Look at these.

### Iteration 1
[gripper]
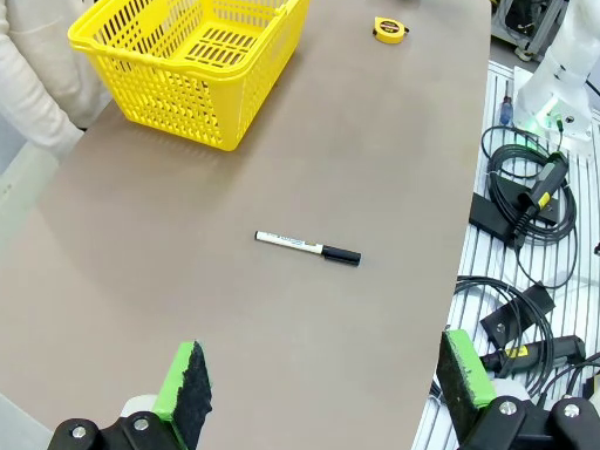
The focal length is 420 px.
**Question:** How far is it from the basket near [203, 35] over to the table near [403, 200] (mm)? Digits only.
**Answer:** 478

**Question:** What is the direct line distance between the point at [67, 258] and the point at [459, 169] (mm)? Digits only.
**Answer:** 588

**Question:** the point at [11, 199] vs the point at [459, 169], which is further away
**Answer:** point at [11, 199]

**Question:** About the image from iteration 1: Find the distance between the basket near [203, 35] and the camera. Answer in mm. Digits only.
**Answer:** 724

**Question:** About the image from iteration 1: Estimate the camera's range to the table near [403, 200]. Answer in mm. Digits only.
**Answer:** 586


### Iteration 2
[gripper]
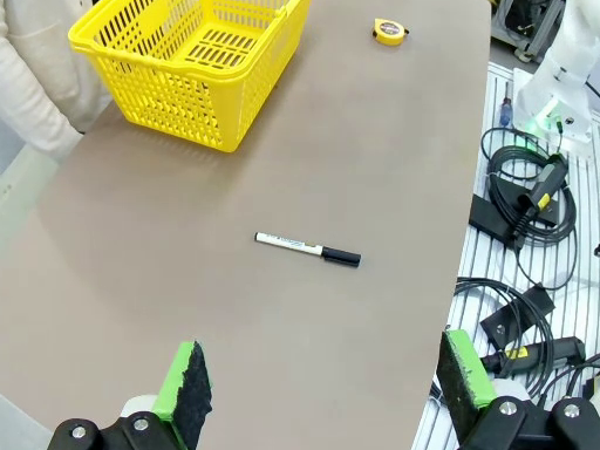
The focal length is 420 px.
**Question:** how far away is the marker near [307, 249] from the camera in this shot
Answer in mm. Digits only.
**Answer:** 536

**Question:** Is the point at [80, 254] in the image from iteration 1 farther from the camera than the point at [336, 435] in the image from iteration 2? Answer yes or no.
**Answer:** Yes

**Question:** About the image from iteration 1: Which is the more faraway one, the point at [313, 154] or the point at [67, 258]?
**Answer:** point at [313, 154]

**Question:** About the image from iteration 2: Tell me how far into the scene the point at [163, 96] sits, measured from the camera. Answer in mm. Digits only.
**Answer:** 503

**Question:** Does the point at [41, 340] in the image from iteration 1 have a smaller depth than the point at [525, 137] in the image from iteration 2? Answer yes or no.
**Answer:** Yes

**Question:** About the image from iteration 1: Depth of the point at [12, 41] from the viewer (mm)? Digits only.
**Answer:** 510

